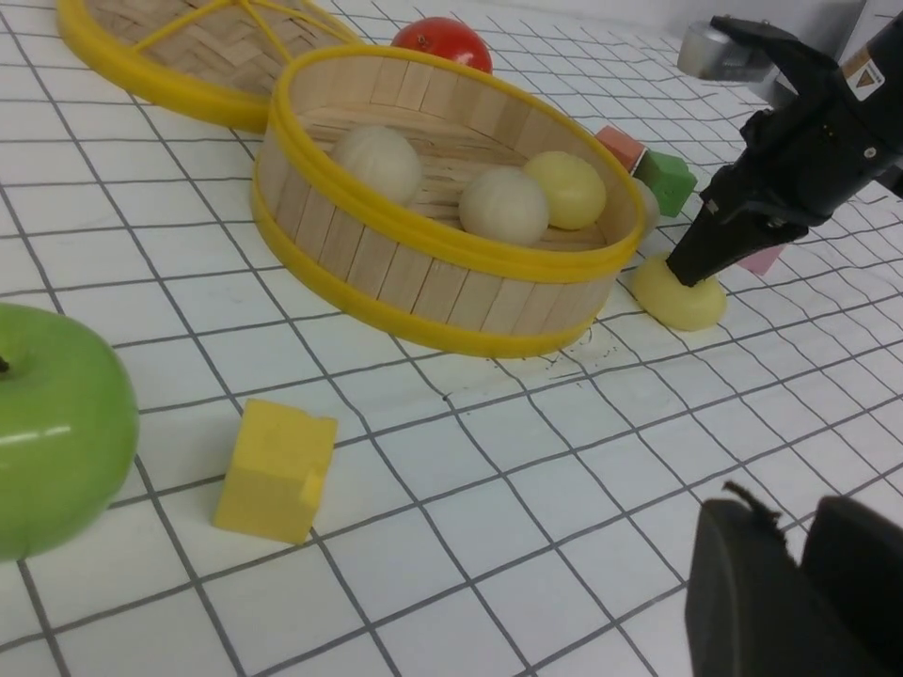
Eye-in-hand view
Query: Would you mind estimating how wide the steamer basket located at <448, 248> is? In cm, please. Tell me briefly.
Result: 19.8 centimeters
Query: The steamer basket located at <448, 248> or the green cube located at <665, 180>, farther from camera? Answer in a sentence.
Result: That would be the green cube.
